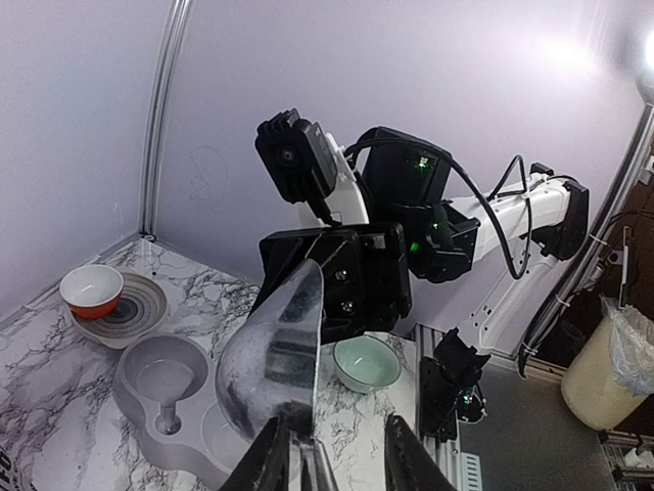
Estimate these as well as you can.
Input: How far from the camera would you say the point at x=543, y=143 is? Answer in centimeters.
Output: 56.7 cm
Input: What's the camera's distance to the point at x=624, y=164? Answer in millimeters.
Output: 528 mm
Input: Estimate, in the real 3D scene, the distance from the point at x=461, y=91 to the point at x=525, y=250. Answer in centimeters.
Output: 32.5 cm
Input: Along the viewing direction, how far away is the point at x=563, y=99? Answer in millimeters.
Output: 521 mm
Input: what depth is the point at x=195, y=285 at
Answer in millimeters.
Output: 677 mm
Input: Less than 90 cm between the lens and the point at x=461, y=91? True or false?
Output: true
